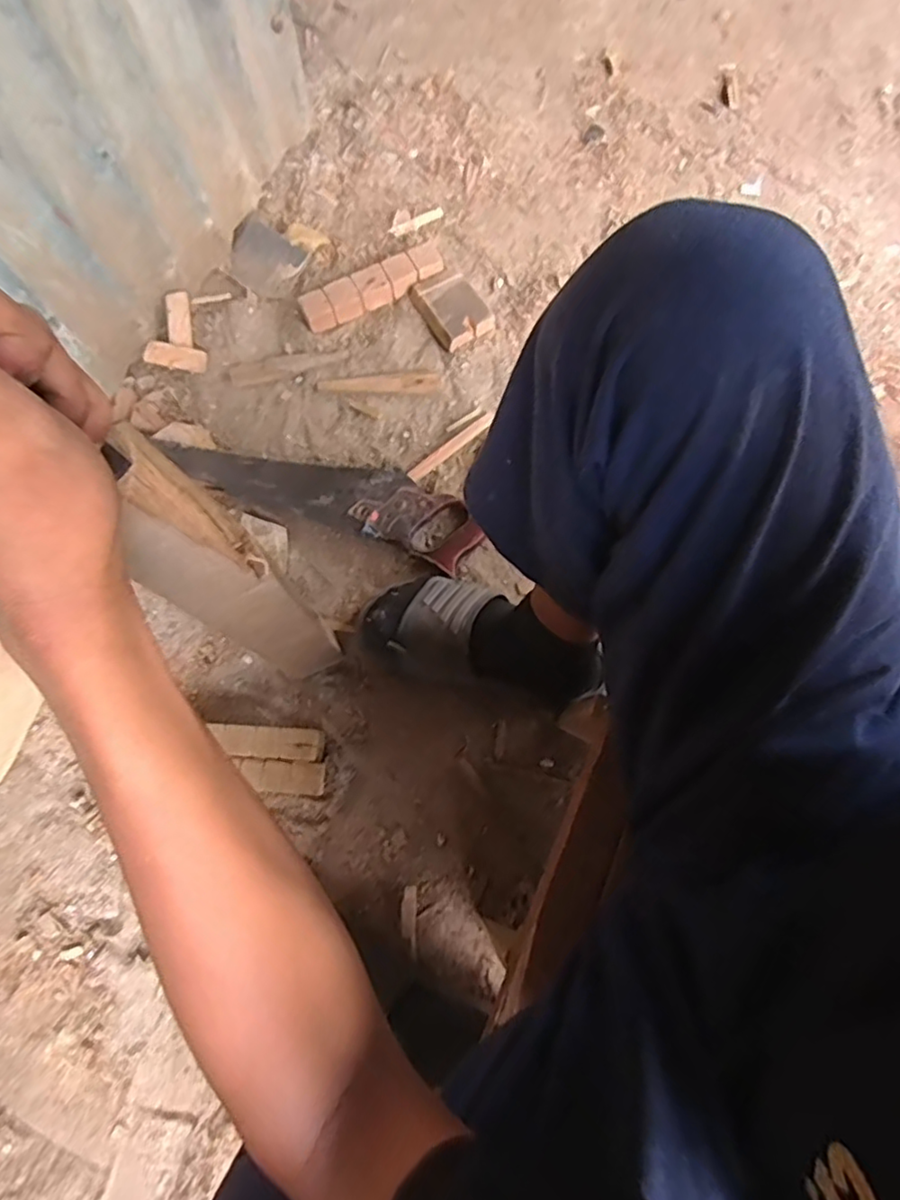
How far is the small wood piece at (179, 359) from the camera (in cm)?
76.7
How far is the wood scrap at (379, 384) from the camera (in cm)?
78.8
